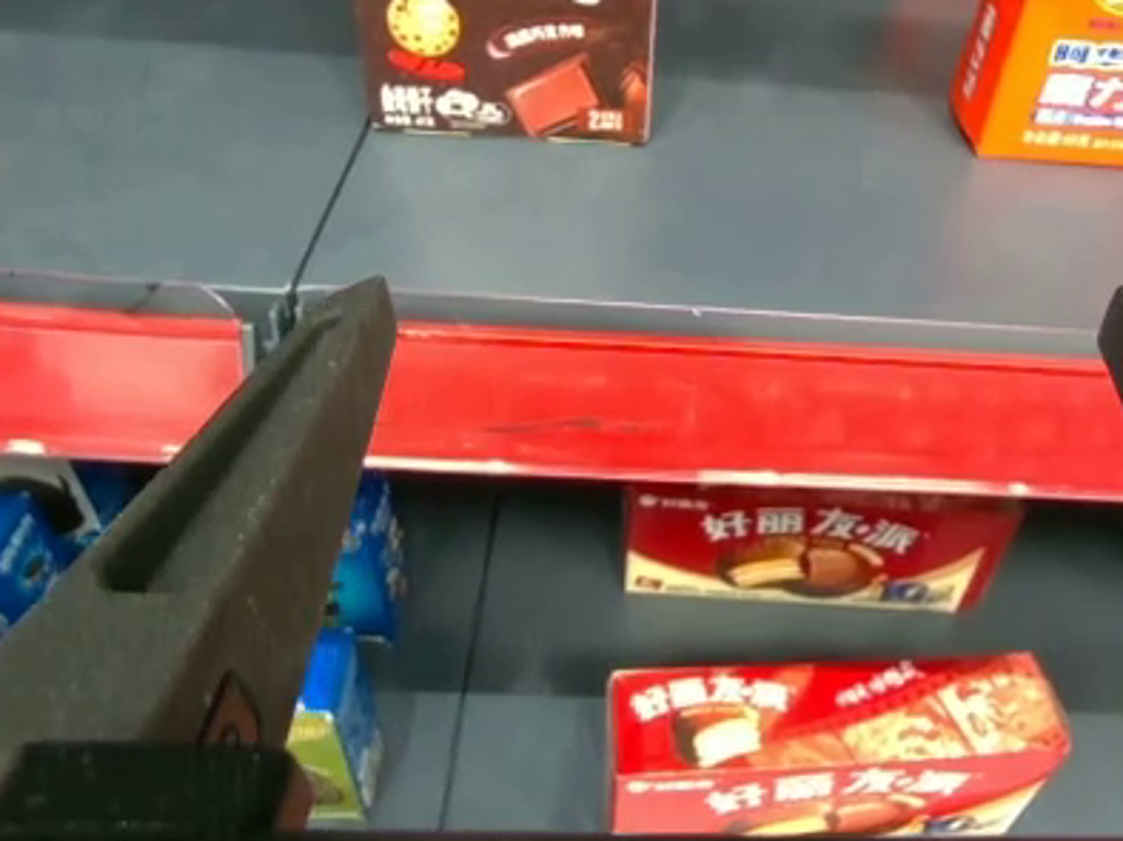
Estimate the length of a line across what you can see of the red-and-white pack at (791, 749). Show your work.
Actual size ~ 23.5 cm
Edges: (614, 755), (1070, 742)
Apparent size = sqrt((1070 - 614)**2 + (755 - 742)**2) = 456 px
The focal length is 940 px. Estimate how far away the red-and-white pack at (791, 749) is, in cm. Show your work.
Depth = focal length * actual size / apparent size = 940 * 23.5 / 456 = 48.4 cm
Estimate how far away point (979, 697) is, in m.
0.507
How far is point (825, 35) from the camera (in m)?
0.395
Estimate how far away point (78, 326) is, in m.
0.240
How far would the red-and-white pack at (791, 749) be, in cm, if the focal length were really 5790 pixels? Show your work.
Depth = focal length * actual size / apparent size = 5790 * 23.5 / 456 = 298.4 cm
